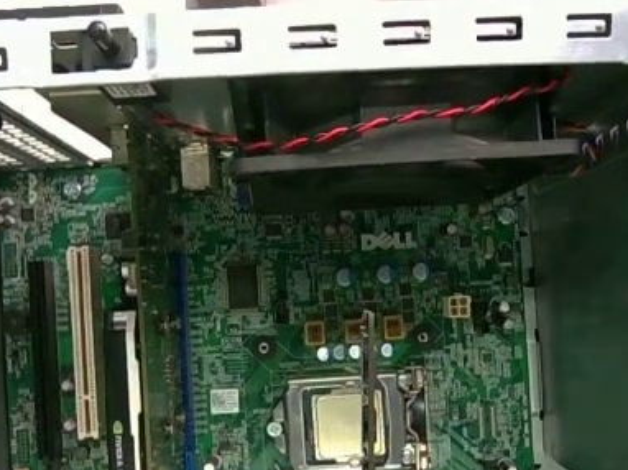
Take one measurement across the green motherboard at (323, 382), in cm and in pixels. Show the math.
Physical span ≈ 24.3 cm
Edges: (9, 402), (526, 370)
Span in pixels = √((526 - 9)² + (402 - 370)²) = 518 px
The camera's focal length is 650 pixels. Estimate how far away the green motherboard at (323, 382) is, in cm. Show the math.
Distance = focal length × physical span / span in pixels = 650 × 24.3 / 518 = 30.5 cm
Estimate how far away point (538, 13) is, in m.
0.153
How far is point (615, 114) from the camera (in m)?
0.224
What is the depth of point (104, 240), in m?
0.302
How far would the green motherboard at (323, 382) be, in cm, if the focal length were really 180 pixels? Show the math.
Distance = focal length × physical span / span in pixels = 180 × 24.3 / 518 = 8.4 cm
